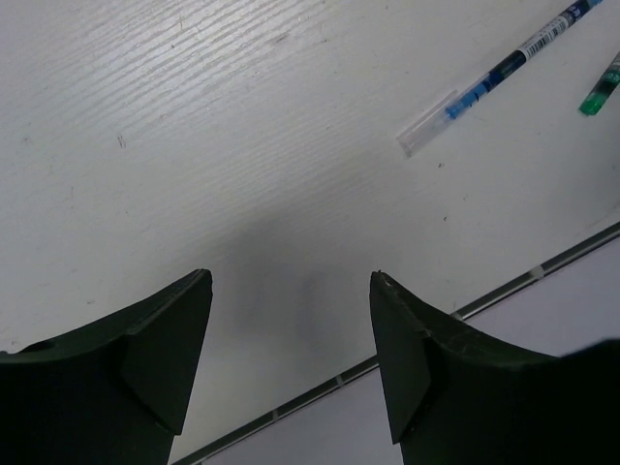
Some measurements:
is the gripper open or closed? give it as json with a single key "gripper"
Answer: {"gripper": "open"}
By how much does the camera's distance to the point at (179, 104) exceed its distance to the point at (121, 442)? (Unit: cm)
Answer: about 13cm
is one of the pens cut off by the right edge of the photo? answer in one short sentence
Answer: yes, the green one runs out of view on the right.
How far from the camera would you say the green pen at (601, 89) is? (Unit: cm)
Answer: about 23cm
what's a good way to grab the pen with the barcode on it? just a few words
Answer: grip across its barrel, gently
